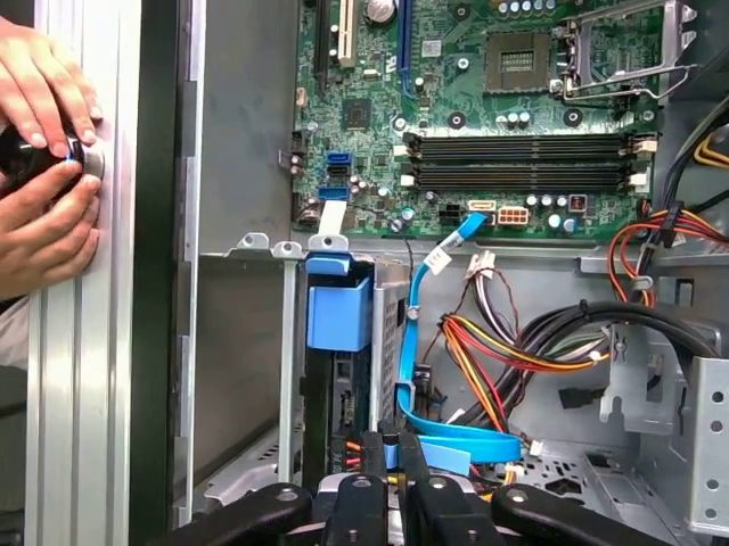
**Give the depth of the disk at (338, 388) relative to the camera. Measure in inches. No need to be exact. Answer in JSON.**
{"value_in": 8}

**Say the depth of the surface at (500, 121). Measure in inches. No need to be exact. Answer in JSON.**
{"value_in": 12}

**What's the depth of the surface at (647, 107) in this frame, in inches? No need to be exact. Answer in JSON.**
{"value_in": 11}

**I'm trying to tell which is farther from the camera, the surface at (665, 216) or the surface at (537, 148). Answer in JSON.**
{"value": "surface at (537, 148)"}

**Tell me the distance between the camera and the surface at (72, 480). Measure in inches. No need to be exact. Answer in JSON.**
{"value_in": 16}

**For this photo, is the surface at (481, 520) or the surface at (681, 396) closer to the camera? Answer in JSON.**
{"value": "surface at (481, 520)"}

